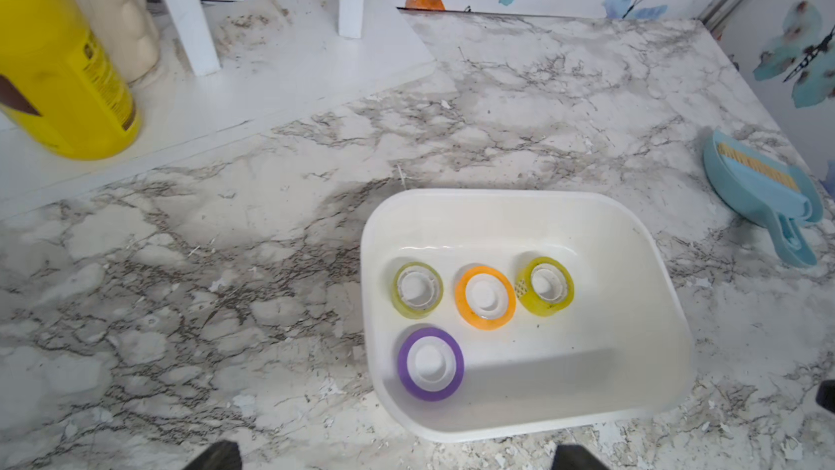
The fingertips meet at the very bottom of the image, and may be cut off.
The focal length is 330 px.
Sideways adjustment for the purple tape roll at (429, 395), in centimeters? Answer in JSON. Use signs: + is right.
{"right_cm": 2.6}
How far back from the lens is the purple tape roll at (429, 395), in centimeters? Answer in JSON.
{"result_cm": 25.5}
